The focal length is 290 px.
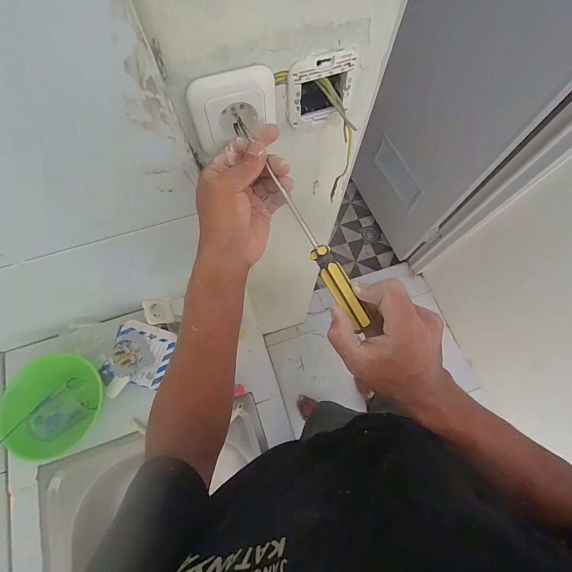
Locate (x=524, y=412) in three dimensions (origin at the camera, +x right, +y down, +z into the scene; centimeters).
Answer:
(86.2, 45.8, 104.4)

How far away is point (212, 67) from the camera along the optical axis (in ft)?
0.784

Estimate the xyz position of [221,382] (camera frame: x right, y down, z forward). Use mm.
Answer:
(-73, 108, 324)

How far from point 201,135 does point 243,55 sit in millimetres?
79

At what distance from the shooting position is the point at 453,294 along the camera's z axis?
1.338m

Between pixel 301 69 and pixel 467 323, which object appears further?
pixel 467 323

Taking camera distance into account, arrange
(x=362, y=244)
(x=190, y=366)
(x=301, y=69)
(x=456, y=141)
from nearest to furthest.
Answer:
(x=301, y=69)
(x=190, y=366)
(x=456, y=141)
(x=362, y=244)

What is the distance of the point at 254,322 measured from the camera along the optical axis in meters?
0.608

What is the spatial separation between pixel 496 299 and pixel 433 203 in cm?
44.8

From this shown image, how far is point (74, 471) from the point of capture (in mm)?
530

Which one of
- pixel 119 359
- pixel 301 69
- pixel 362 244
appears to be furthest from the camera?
pixel 362 244

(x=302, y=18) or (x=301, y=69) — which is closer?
(x=302, y=18)

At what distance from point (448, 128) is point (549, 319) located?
0.710 metres

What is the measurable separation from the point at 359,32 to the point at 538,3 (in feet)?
2.558

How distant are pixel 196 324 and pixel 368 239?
157.1 centimetres

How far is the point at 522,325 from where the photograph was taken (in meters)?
0.987

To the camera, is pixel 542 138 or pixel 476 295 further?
pixel 476 295

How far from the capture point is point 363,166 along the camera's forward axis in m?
1.533

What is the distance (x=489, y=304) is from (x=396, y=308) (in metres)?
1.163

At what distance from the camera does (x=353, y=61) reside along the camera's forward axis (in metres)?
0.269

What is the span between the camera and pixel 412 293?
5.077 feet

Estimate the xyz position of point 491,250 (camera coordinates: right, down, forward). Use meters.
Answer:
(0.747, -0.130, 1.050)

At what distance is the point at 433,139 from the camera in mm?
1095
